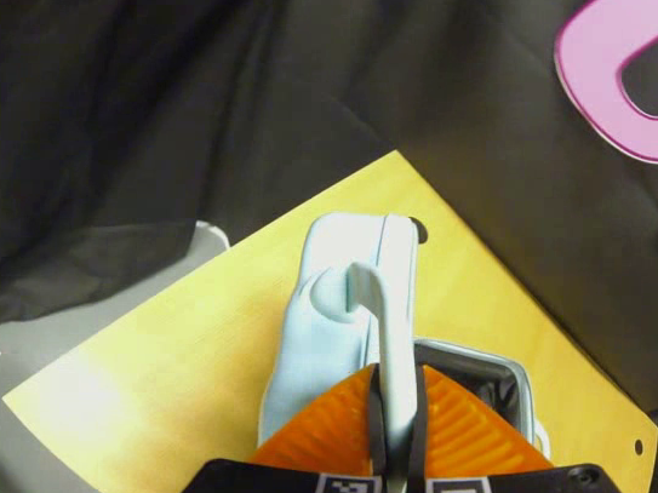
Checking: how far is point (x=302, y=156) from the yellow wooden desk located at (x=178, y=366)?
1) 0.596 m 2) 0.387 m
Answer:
1)
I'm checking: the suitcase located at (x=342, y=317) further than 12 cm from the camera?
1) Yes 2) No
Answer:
1)
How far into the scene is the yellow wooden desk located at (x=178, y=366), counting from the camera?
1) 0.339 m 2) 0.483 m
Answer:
1)
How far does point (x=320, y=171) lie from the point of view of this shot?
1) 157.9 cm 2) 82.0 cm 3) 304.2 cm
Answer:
2)
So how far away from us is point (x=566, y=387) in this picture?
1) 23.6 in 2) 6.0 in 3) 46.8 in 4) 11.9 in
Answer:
1)
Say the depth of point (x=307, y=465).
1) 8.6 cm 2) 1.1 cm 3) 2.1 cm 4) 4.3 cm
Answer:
1)
